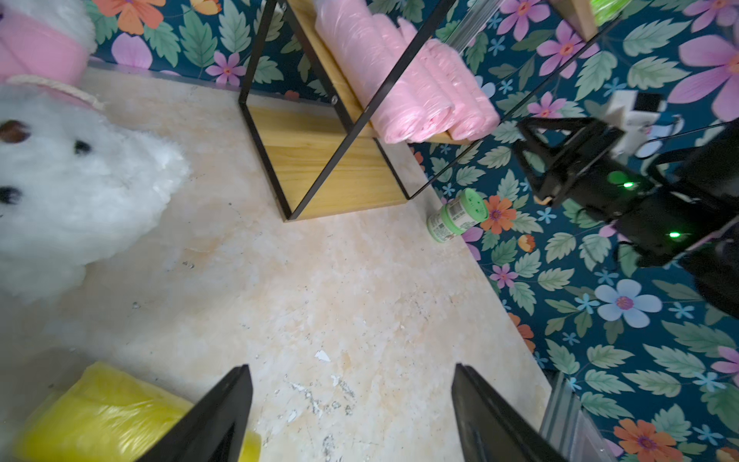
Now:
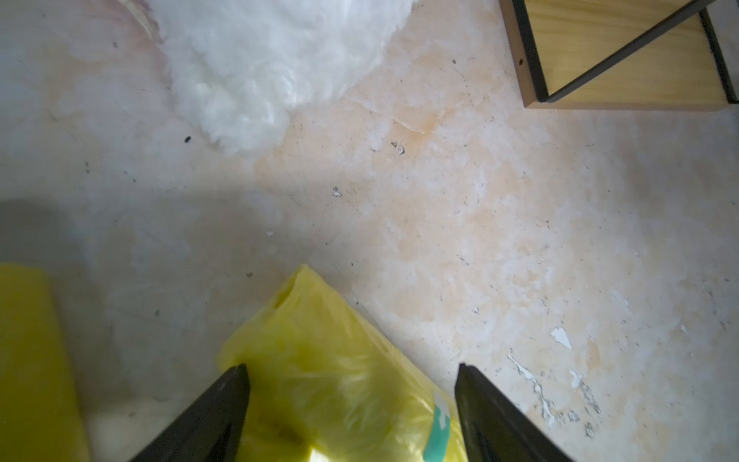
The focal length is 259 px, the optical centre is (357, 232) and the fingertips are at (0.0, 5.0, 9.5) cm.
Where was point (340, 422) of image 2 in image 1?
[113, 450]
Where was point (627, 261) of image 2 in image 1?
[362, 297]
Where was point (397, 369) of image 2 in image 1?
[167, 407]
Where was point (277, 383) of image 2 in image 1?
[62, 450]
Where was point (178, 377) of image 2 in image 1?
out of view
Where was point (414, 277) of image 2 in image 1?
[205, 347]
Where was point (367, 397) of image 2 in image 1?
[138, 428]
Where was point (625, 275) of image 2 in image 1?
[361, 306]
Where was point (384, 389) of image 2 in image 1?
[153, 421]
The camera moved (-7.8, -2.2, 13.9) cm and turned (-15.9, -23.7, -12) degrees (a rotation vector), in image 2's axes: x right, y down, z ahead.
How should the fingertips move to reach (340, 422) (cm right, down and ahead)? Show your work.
Same point in image 1: (113, 450)
Lens distortion: small
Corrected for the turn = (113, 450) rotated by (15.9, 23.7, 12) degrees = (262, 290)
Parallax in y = 290 - 422 = -132 px
Pixels from centre = 290 - 232 = 58 px
Depth = (focal length × move down - pixels from centre × move ahead) / parallax = (259 × (-2.2) - 58 × 13.9) / (-132) = (-569.8 - 806.2) / (-132) = -1376 / (-132) = 10.4 cm
Right of the camera ≈ -0.7 cm
Down from the camera ≈ 7.1 cm
From the fingertips = (right, down, depth) - fingertips = (-0.7, 7.1, 10.4) - (0.0, 5.0, 9.5) = (-0.7, 2.1, 0.9) cm
Between the fingers? no
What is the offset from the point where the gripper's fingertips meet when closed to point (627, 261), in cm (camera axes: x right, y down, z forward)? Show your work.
Same point in image 1: (362, 297)
Lens distortion: small
Corrected for the turn = (362, 297) rotated by (15.9, 23.7, 12) degrees = (467, 237)
Parallax in x = 467 - 627 = -160 px
Pixels from centre = 467 - 357 = 110 px
Depth = (focal length × move right - pixels from centre × move ahead) / parallax = (259 × (-7.8) - 110 × 13.9) / (-160) = (-2020.2 - 1529) / (-160) = -3549.2 / (-160) = 22.2 cm
Right of the camera ≈ 23.4 cm
Down from the camera ≈ 2.3 cm
From the fingertips = (right, down, depth) - fingertips = (23.4, 2.3, 22.2) - (0.0, 5.0, 9.5) = (23.4, -2.7, 12.7) cm
Between the fingers? no
